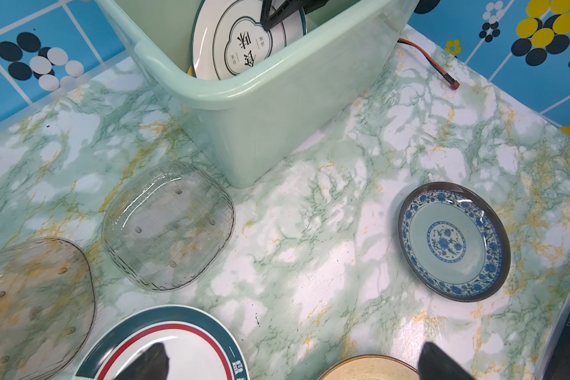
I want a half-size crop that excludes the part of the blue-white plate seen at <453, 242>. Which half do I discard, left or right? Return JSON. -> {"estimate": "right"}
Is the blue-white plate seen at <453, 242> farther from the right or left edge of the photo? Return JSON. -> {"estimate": "left"}
